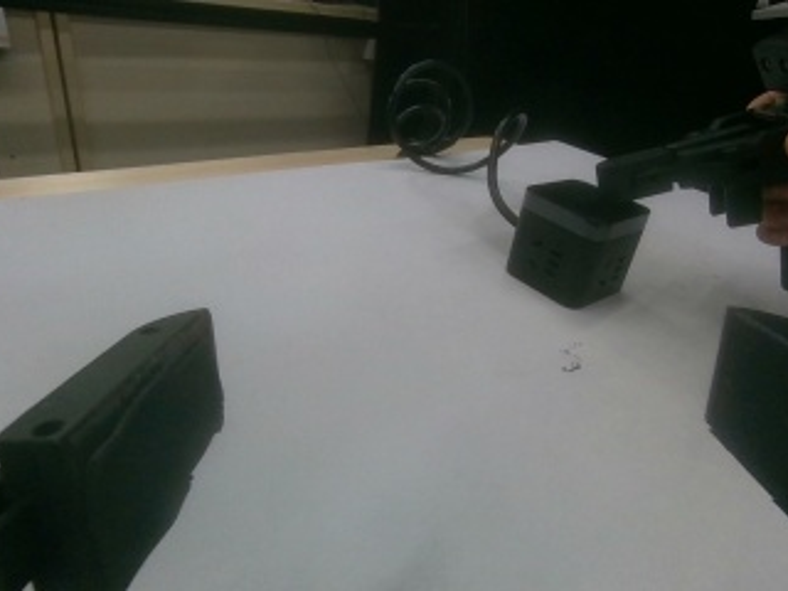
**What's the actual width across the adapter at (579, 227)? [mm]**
74

